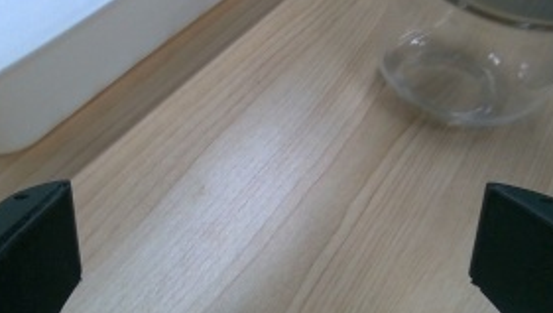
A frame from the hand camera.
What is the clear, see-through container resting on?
A wood-grain surface
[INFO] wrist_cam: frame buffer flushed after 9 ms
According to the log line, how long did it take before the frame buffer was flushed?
9 ms
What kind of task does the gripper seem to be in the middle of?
Possibly moving over a table to grasp something
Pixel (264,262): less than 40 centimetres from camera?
yes
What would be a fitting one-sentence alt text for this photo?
A gripper's dark fingers hover over a wood-grain surface with a clear container and a white object near the edges.
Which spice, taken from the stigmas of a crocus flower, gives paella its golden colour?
Saffron
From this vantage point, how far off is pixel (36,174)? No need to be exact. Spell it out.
eighteen centimetres
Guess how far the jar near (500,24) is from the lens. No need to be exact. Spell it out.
sixteen centimetres
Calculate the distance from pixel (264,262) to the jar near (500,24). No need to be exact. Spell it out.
twelve centimetres
